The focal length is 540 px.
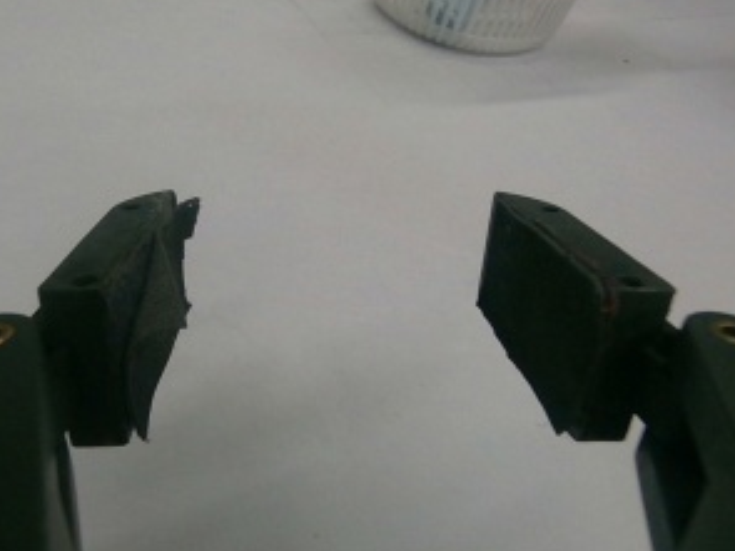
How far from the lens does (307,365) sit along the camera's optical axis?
16.1cm

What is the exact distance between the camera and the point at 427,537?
139 millimetres

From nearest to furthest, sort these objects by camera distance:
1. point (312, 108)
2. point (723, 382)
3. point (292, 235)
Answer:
point (723, 382)
point (292, 235)
point (312, 108)

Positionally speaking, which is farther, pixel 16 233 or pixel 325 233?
pixel 325 233

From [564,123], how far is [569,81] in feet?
0.179

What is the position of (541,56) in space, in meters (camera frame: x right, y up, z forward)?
(0.111, 0.141, 0.359)

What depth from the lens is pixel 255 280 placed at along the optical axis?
17.6cm

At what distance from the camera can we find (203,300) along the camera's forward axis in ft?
0.542

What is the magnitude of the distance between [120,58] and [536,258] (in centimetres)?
22.6

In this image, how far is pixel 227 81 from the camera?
0.818 feet

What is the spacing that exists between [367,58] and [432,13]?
5.0 cm

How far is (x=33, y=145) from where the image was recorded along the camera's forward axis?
0.618 ft

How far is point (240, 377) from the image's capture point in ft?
0.498

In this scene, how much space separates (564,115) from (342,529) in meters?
0.259

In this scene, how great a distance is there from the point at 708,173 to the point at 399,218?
0.195 metres

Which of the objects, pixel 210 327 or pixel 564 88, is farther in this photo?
pixel 564 88

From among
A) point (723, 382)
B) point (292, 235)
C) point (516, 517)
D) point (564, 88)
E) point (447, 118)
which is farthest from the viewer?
point (564, 88)

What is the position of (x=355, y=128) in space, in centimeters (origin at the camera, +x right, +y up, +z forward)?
(-0.6, 6.8, 25.0)

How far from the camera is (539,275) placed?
95 millimetres

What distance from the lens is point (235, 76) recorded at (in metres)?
0.254

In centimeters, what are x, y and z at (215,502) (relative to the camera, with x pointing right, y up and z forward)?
(-3.7, -5.5, 12.8)

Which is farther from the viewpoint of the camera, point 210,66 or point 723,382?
point 210,66

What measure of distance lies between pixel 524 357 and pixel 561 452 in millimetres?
80
